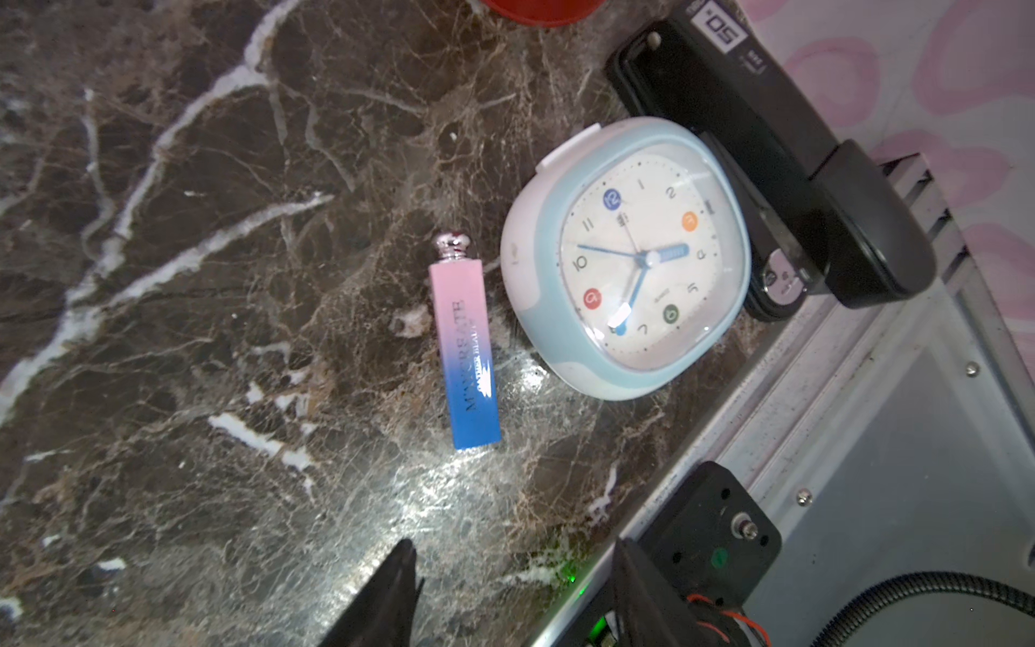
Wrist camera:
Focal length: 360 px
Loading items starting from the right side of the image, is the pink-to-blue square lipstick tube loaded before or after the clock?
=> After
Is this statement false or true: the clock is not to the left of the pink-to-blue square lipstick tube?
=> True
